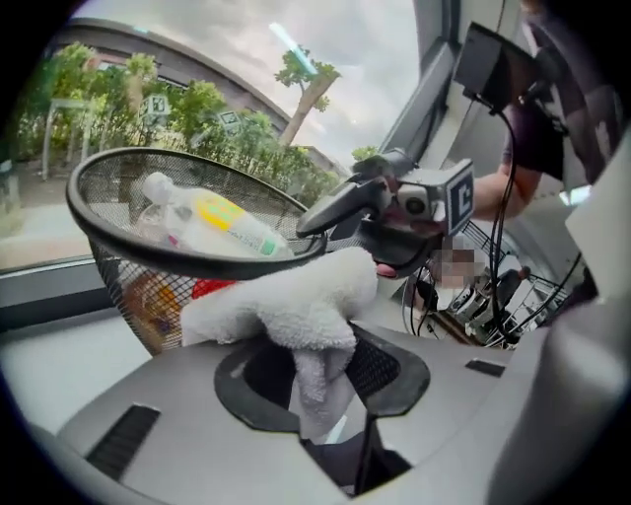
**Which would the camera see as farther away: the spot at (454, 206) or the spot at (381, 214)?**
The spot at (381, 214).

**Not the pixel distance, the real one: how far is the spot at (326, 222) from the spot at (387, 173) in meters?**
0.082 metres.

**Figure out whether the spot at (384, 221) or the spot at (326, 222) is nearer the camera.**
The spot at (326, 222).

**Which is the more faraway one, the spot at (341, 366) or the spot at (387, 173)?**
The spot at (387, 173).

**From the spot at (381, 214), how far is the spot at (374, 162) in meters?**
0.059 metres.

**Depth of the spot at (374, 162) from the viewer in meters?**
0.143 metres.

